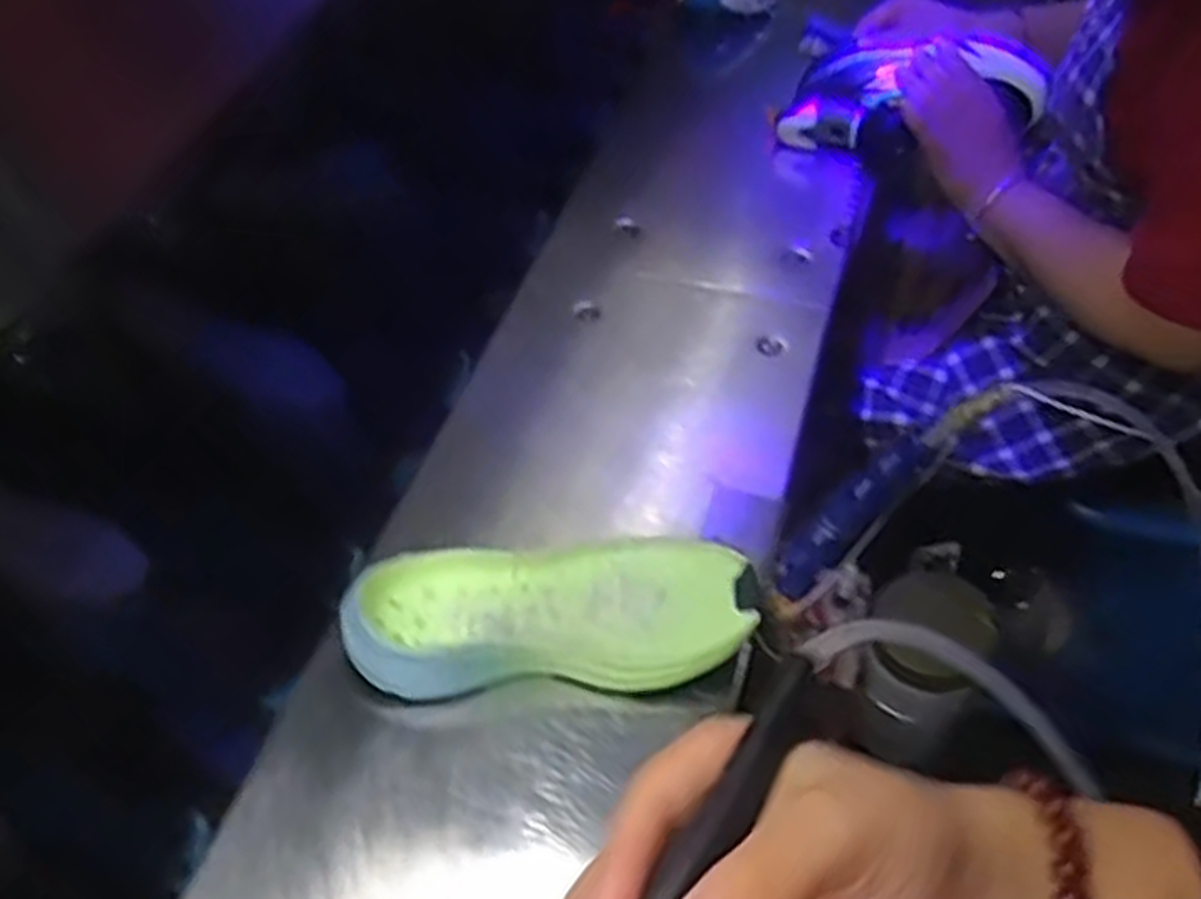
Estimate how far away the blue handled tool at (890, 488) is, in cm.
56.0
